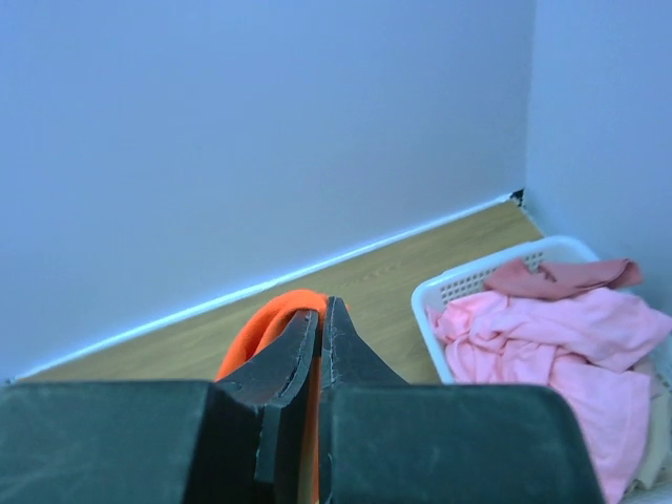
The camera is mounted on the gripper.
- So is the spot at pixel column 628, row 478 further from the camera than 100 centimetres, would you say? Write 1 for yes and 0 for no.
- 0
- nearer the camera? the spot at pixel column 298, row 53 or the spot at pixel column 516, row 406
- the spot at pixel column 516, row 406
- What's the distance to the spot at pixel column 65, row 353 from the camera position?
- 86.9 centimetres
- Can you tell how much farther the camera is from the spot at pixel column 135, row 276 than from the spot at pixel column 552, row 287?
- 25.8 centimetres
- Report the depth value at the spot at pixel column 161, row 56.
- 53.3 centimetres
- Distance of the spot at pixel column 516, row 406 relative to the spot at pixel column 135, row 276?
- 83.7 centimetres
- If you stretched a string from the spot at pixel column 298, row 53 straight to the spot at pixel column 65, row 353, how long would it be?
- 77.4 centimetres
